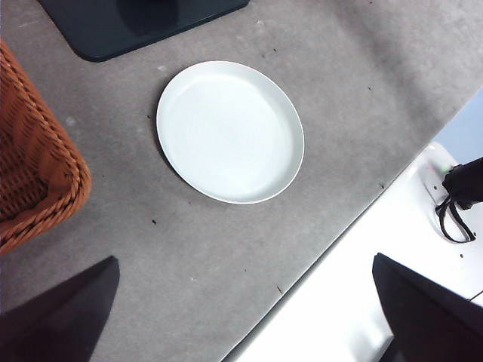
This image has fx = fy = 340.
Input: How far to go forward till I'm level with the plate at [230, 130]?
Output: Roughly 31.8 cm.
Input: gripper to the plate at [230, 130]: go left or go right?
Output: Left.
